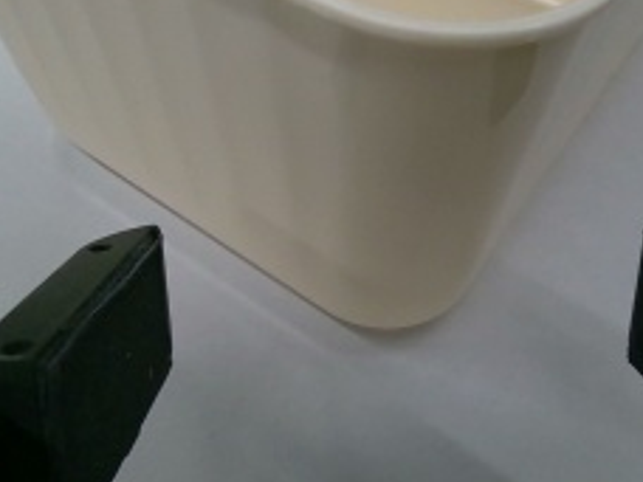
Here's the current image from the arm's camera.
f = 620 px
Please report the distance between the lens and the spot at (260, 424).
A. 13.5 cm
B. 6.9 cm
A. 13.5 cm
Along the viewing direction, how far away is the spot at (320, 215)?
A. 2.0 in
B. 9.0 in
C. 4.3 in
C. 4.3 in
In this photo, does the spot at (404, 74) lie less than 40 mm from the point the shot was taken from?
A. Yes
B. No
B. No
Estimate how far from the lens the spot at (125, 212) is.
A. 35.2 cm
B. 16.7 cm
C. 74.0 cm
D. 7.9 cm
B. 16.7 cm
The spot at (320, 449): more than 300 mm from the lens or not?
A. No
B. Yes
A. No
